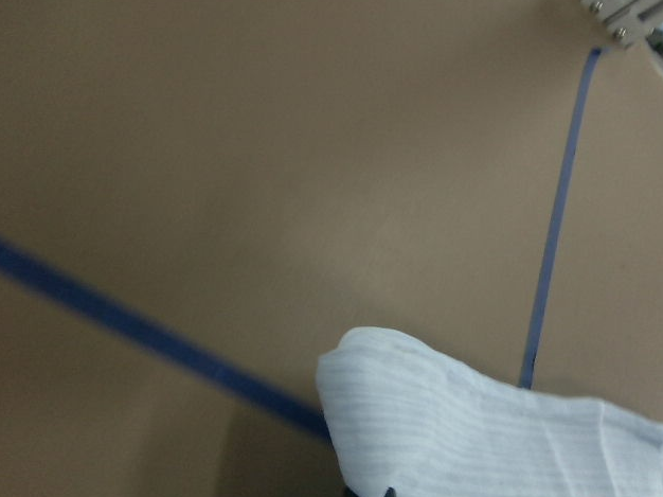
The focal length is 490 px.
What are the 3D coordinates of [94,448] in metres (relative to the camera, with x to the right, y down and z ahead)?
(-0.085, 0.072, 0.177)

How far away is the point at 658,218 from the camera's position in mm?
412

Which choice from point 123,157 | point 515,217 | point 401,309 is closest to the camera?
point 123,157

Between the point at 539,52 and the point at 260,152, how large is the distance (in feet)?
0.891

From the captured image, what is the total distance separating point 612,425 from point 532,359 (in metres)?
0.074

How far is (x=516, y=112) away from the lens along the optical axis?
359mm

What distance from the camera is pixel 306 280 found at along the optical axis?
241 millimetres

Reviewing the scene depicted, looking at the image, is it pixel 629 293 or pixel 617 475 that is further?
pixel 629 293

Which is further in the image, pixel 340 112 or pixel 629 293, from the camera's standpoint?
pixel 629 293

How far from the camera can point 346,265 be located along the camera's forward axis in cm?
25.4

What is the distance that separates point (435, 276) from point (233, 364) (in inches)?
5.02

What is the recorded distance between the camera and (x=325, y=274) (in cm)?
24.7

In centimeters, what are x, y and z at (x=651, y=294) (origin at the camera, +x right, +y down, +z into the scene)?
(24.8, 3.5, 37.9)

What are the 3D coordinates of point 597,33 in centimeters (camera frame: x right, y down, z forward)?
(24.4, -19.7, 44.8)

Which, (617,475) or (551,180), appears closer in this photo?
(617,475)

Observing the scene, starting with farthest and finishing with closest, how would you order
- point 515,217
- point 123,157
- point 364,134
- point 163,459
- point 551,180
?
point 551,180 > point 515,217 > point 364,134 > point 123,157 > point 163,459

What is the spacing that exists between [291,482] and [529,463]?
13.5 centimetres

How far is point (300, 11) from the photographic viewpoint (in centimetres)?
28.8

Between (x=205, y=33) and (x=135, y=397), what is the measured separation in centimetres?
18.0

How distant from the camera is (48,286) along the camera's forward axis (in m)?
0.188

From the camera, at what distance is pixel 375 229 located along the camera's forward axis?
10.62 inches

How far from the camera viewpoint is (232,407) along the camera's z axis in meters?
0.207
